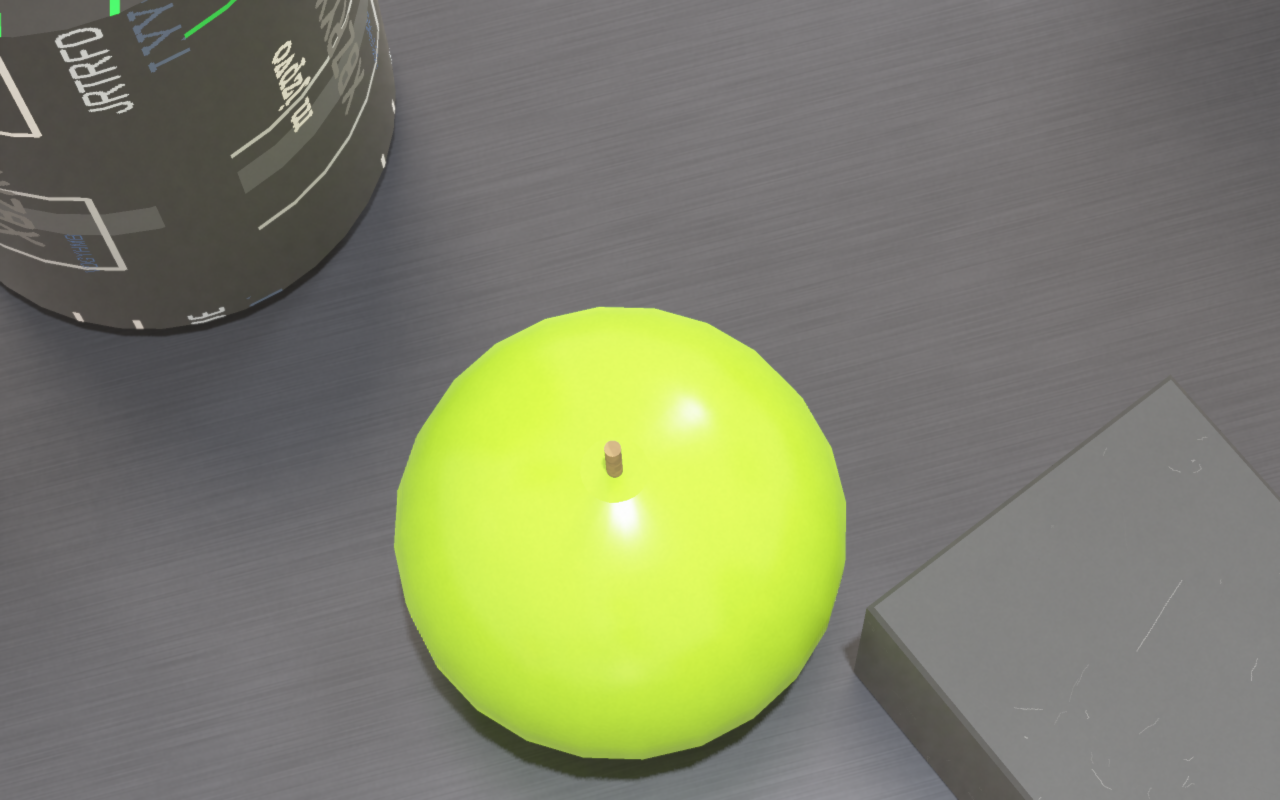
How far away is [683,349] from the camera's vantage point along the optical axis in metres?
0.440

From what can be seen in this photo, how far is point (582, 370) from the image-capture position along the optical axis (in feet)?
1.427

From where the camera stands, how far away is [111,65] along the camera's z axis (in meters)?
0.405

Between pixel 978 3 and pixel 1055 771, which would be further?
pixel 978 3

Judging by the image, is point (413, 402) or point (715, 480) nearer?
point (715, 480)

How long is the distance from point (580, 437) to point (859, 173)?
4.20 inches

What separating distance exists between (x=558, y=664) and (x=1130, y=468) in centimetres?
9.5

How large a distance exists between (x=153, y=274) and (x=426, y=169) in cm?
6.0

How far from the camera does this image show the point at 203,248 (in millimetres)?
471

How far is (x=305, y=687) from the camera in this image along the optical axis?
0.484 metres

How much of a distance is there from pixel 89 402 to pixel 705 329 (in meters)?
0.118

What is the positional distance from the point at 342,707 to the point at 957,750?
0.342 feet

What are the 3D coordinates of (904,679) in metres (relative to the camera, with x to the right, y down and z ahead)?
(0.041, 0.044, 0.452)

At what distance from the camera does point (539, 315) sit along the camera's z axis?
1.656ft

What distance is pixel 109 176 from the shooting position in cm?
43.8

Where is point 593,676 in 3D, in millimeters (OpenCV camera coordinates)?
(-7, 41, 428)

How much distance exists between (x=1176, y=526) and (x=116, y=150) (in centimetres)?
17.1

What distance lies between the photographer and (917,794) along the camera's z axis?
47.6 centimetres

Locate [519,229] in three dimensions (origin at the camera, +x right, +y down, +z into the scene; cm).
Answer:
(-2.1, -3.0, 51.0)

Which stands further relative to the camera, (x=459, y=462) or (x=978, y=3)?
(x=978, y=3)

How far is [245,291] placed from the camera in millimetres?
493
